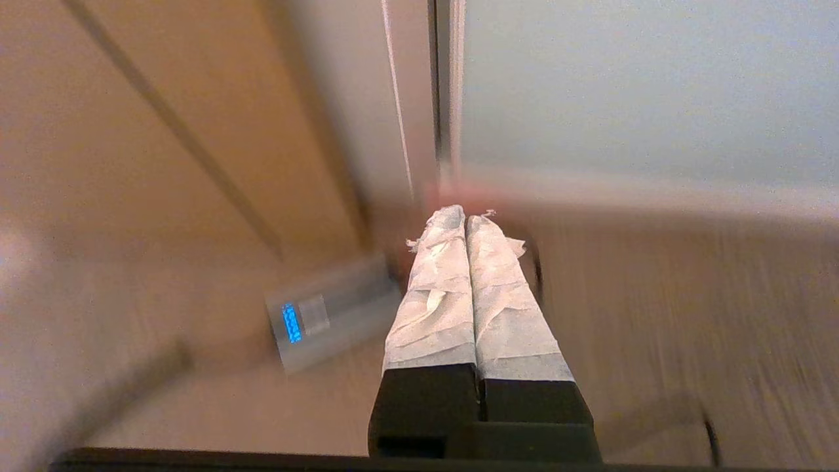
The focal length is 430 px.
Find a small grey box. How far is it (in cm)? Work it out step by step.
Position in the image: (331, 314)
Edges: (274, 337), (396, 283)
Size in the image = sqrt((396 - 274)**2 + (337 - 283)**2) = 133 px
Actual size ~ 20.9 cm
Depth = focal length * actual size / size in the image = 430 * 20.9 / 133 = 67.6 cm
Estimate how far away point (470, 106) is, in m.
0.601
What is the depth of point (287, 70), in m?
0.387
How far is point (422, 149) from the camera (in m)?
0.664
